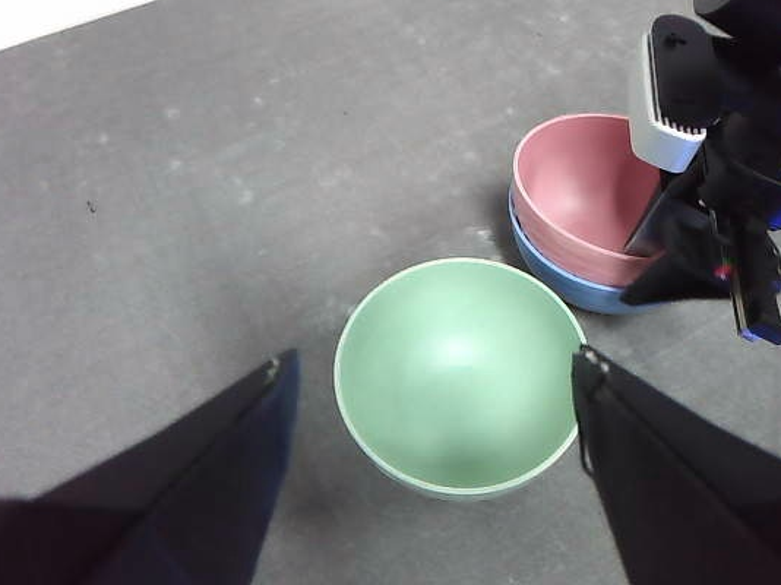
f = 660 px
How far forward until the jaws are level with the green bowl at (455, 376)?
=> 0.273 m
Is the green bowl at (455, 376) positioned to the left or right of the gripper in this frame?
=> Right
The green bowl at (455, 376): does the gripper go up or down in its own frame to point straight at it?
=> Down
